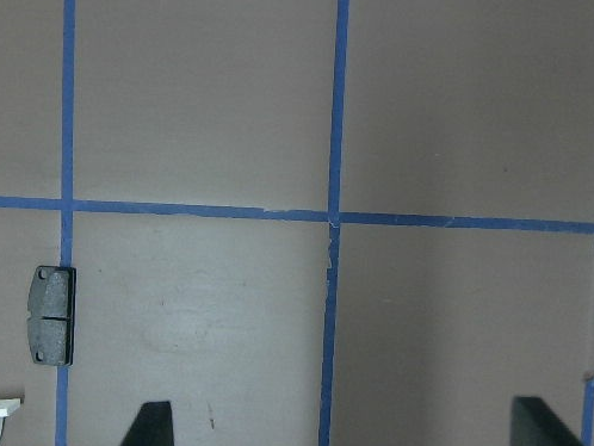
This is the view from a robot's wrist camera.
- Estimate how far the spot at (449, 72) lies from the spot at (13, 297) in the physical scene.
- 44.1 cm
- Compute the depth of the spot at (53, 241) in camera coordinates.
- 49.9 cm
- I'm wondering how far the spot at (96, 91) is from the spot at (93, 416).
- 29.6 cm
- Does the spot at (93, 416) sit beyond the 90 cm mark from the camera?
- no
- how far away is the spot at (449, 72) from the camera in this shot
- 48.9 cm
- Let me know the depth of the spot at (84, 82).
- 48.9 cm
- Estimate depth: the spot at (96, 91).
- 49.0 cm
